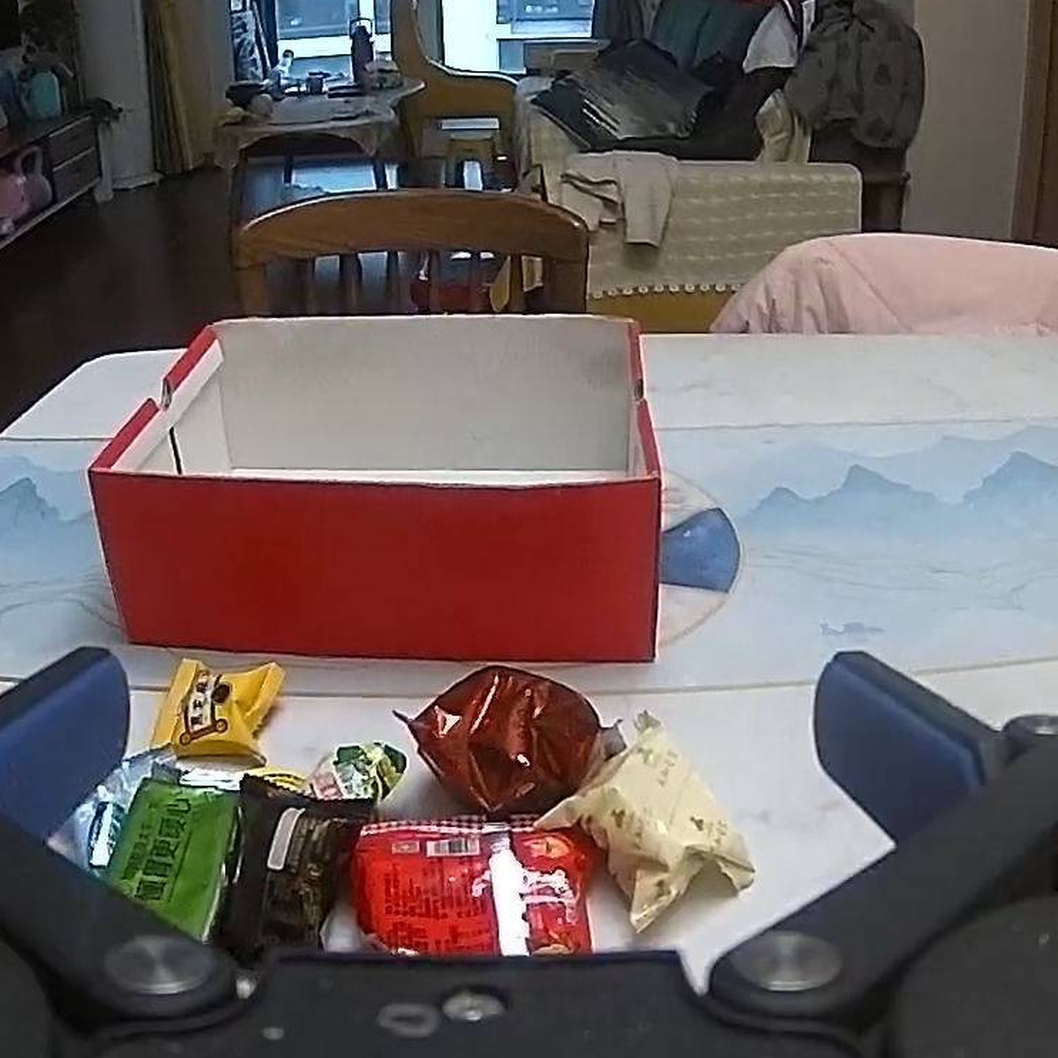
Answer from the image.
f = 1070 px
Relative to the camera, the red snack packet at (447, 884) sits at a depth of 36 centimeters.
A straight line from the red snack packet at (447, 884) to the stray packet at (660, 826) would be 8 centimeters long.
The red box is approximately 27 centimeters in width.
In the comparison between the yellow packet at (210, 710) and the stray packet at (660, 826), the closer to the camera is the stray packet.
